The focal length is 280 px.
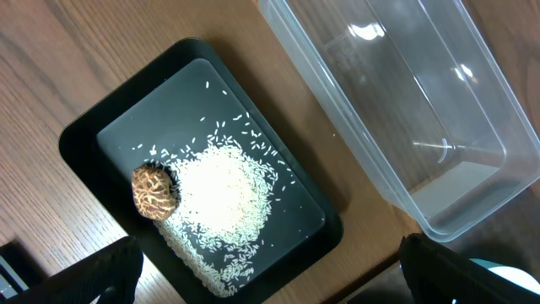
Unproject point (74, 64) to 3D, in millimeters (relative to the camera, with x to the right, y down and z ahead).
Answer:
(-223, -99, 305)

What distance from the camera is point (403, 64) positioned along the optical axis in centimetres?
32.8

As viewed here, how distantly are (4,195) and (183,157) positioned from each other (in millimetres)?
207

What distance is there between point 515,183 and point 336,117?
17.6 cm

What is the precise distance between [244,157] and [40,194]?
0.239 meters

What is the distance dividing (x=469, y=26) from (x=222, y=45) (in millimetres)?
243

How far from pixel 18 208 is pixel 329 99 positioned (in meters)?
0.369

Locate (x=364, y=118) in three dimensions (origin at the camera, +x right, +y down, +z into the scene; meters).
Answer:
(0.112, -0.041, 0.332)

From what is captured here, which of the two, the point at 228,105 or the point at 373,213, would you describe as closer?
the point at 228,105

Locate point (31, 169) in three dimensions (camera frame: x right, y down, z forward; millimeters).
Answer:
(-275, 19, 310)

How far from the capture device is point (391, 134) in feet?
1.100

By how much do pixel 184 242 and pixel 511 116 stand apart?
36.3cm

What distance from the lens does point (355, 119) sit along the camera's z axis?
0.775ft

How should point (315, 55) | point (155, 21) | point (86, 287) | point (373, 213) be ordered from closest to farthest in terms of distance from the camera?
1. point (86, 287)
2. point (315, 55)
3. point (155, 21)
4. point (373, 213)

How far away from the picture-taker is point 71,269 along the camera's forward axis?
68 millimetres

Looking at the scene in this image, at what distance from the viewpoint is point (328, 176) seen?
33.4 centimetres

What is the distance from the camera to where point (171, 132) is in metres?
0.315

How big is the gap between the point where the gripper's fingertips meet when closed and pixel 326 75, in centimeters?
18.3

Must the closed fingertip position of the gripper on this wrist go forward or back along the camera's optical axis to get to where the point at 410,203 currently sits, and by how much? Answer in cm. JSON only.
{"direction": "forward", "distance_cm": 14.4}

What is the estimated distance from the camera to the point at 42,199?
12.31 inches

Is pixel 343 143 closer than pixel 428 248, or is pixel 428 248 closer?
pixel 428 248

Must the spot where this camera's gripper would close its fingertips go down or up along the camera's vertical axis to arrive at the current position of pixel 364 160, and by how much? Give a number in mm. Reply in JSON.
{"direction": "up", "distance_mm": 25}

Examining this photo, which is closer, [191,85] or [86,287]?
[86,287]

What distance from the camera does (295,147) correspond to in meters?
0.329

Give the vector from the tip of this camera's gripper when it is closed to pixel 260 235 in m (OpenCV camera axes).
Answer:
(-0.013, 0.066, 0.236)

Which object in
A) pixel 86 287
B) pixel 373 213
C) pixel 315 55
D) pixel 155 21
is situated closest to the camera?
pixel 86 287

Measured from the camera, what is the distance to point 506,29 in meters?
0.338
